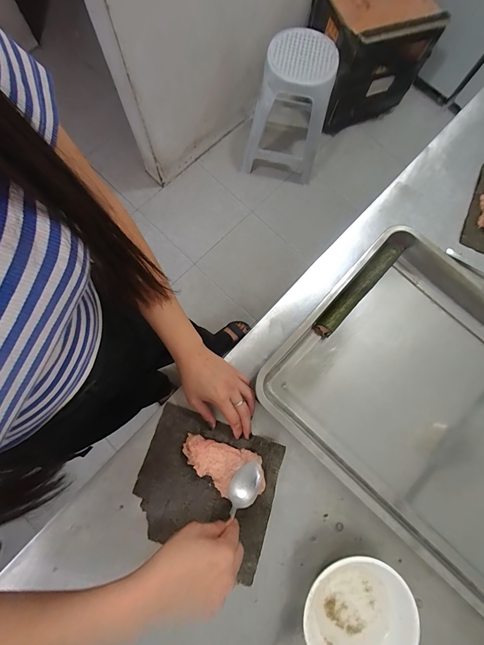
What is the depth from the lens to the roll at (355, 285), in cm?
49.1
